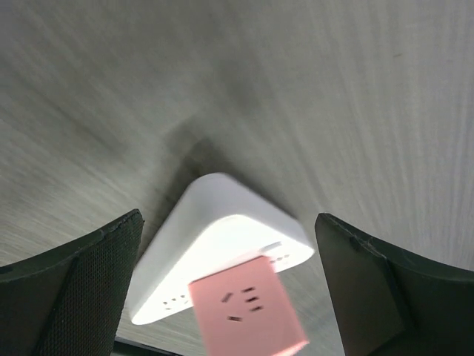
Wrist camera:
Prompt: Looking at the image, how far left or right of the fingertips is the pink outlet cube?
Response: 0.8 centimetres to the right, approximately.

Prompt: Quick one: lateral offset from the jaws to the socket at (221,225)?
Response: Close to 0.6 centimetres to the left.

